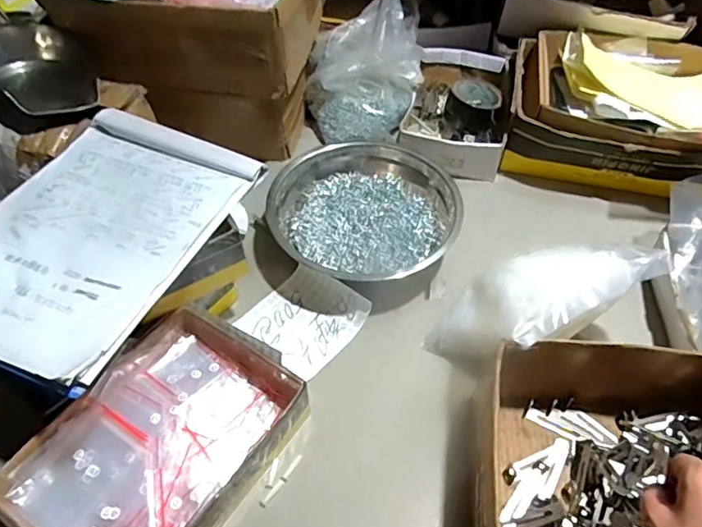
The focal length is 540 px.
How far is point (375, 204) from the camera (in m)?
0.677
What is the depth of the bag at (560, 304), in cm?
60.8
